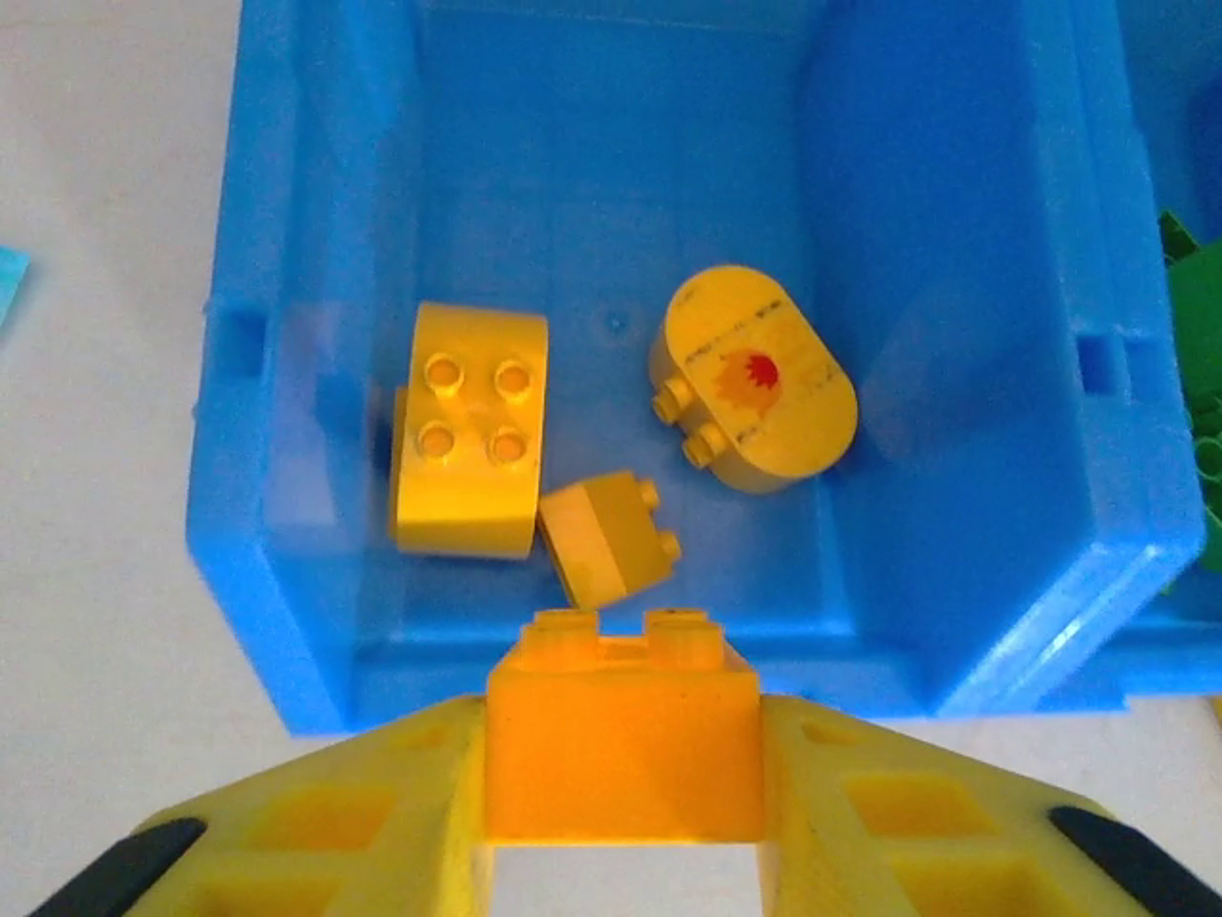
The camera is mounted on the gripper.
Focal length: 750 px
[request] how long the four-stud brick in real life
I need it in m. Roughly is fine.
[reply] 0.06
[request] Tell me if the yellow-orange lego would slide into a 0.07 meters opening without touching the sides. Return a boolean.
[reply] True
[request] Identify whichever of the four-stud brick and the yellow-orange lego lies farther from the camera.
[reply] four-stud brick
